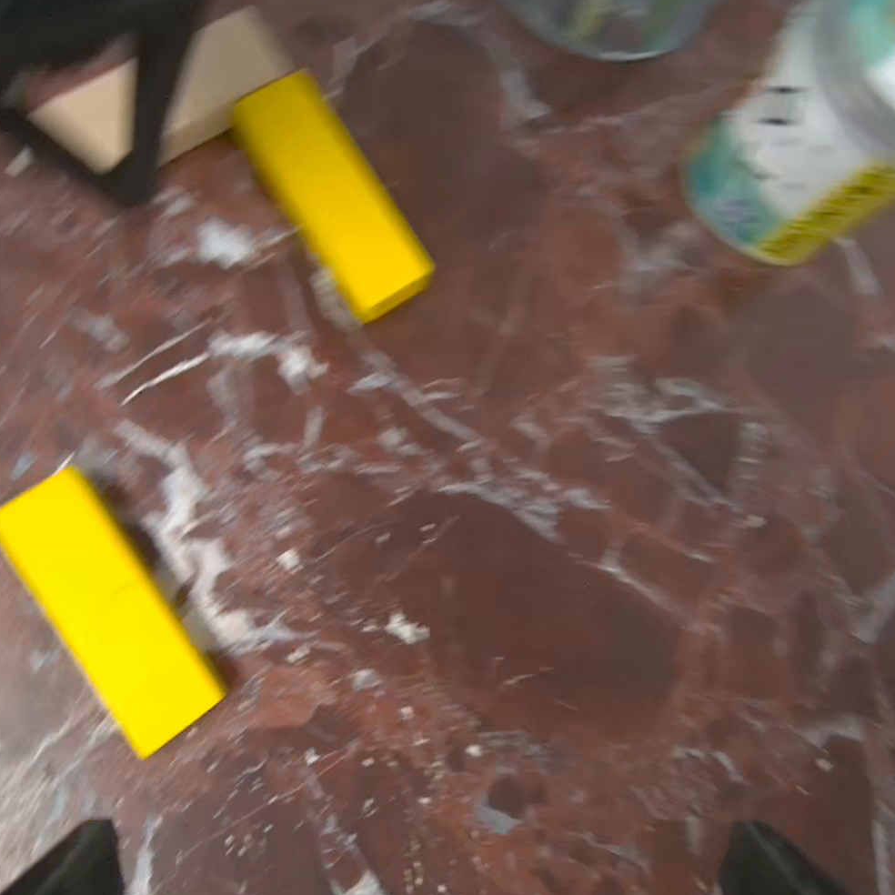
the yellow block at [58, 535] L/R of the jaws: left
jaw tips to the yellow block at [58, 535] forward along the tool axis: 0.114m
